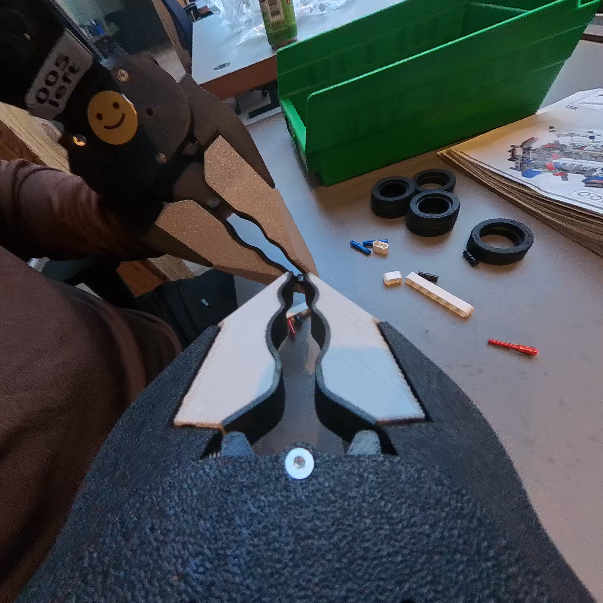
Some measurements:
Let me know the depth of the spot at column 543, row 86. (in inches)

10.9 in.

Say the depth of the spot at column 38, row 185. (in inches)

9.8 in.

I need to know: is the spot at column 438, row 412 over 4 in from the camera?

No.

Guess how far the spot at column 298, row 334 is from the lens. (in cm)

21.8 cm.

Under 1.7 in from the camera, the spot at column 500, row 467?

No.

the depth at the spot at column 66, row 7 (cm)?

335.6 cm.

